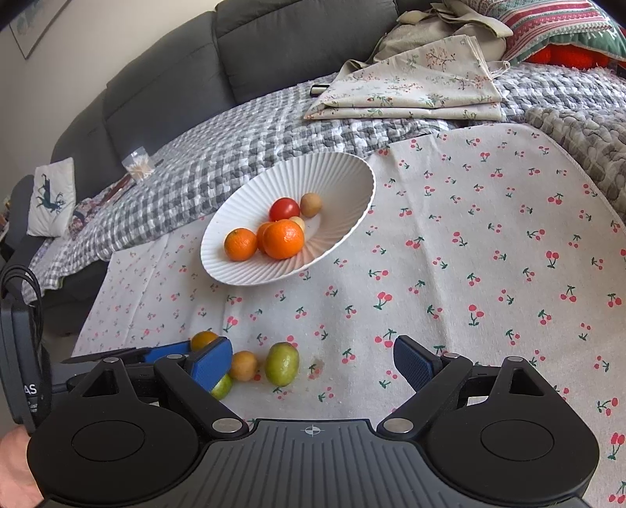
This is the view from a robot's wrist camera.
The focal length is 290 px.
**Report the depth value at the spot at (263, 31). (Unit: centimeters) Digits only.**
65.5

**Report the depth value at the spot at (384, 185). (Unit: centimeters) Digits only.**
34.2

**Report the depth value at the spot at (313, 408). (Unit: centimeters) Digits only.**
19.9

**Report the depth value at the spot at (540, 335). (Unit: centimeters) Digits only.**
15.8

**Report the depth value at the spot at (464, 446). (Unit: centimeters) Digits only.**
4.6

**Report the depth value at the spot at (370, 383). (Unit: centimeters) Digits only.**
19.6

